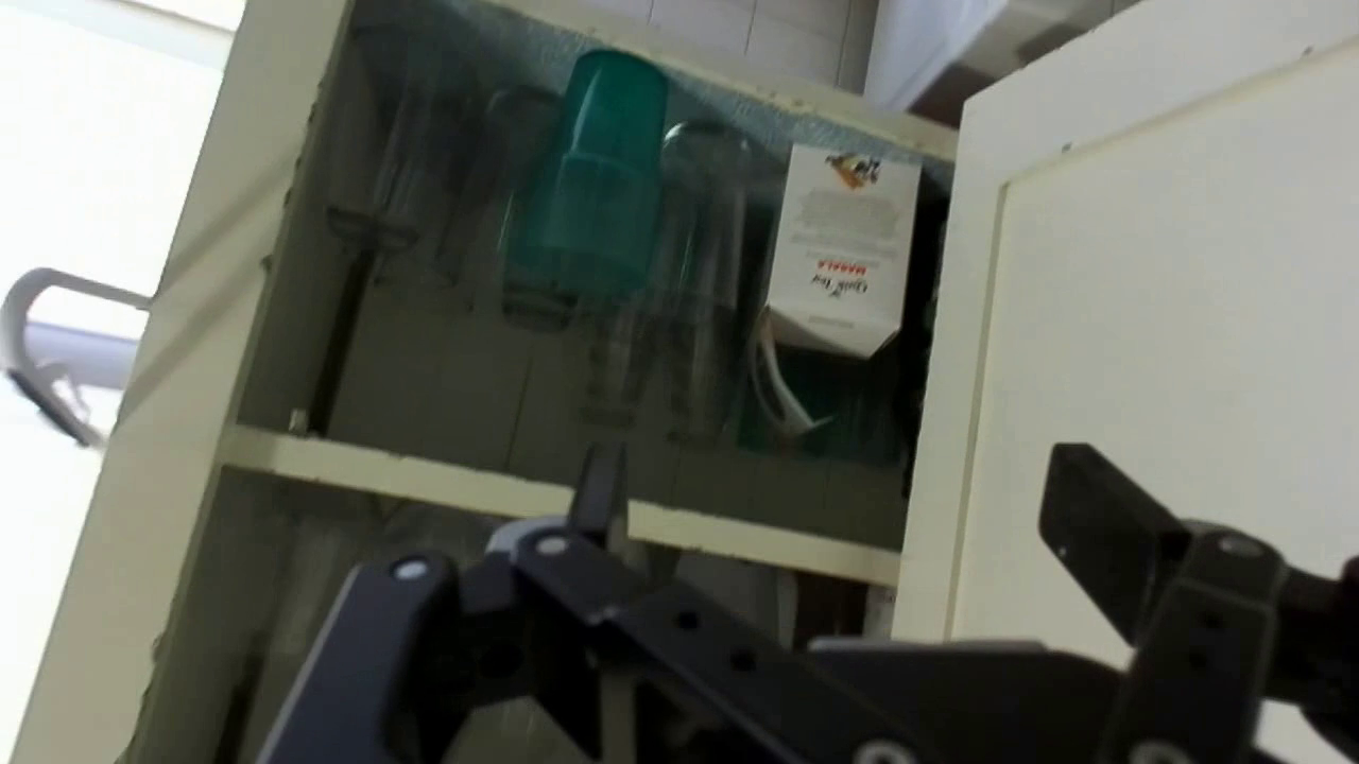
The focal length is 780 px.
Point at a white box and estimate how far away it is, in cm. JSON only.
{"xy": [844, 248], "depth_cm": 55.0}
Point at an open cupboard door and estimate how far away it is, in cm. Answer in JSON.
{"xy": [1168, 351], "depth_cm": 34.8}
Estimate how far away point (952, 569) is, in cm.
43.9
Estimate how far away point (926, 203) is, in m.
0.570
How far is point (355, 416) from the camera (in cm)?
71.7
